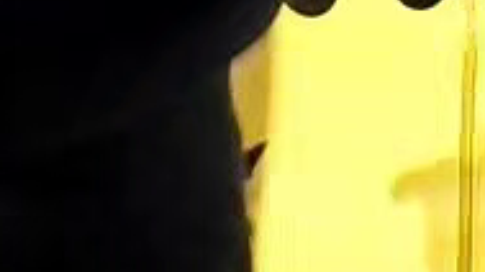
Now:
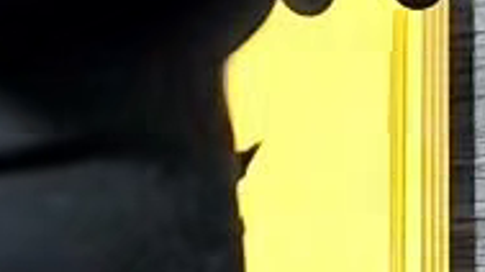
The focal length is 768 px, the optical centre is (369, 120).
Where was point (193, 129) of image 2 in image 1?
on the gripper
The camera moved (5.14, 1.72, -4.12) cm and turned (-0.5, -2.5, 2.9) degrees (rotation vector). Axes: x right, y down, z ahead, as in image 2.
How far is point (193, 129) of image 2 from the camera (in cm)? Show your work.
Same point in image 1: it moves with the camera, so can't triangulate
Depth ≈ 6.2 cm
